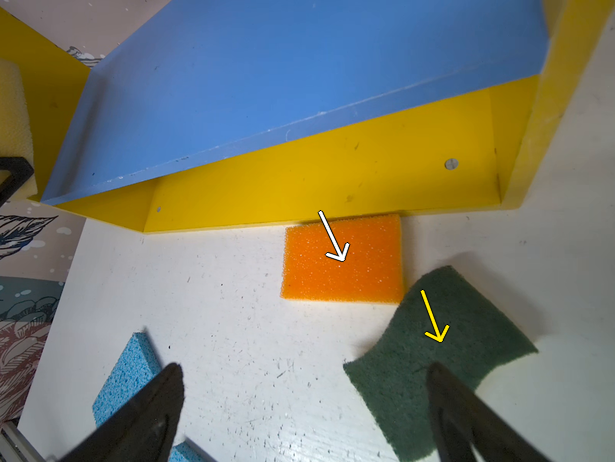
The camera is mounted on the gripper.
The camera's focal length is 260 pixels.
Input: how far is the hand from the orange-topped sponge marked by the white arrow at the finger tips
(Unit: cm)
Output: 14.4 cm
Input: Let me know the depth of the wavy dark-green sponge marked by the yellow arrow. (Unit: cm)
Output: 17.7 cm
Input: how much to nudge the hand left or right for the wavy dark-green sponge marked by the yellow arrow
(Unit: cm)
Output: 9.2 cm right
